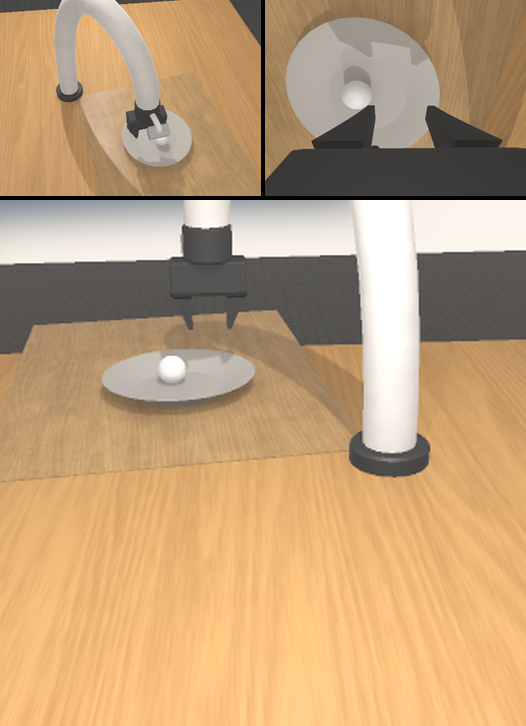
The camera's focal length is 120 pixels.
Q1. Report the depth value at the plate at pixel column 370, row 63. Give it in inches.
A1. 6.3 in.

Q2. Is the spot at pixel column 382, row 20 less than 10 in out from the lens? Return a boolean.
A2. True

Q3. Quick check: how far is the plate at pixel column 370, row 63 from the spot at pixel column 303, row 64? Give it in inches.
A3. 3.3 in.

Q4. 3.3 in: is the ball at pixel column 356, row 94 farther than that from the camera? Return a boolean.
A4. True

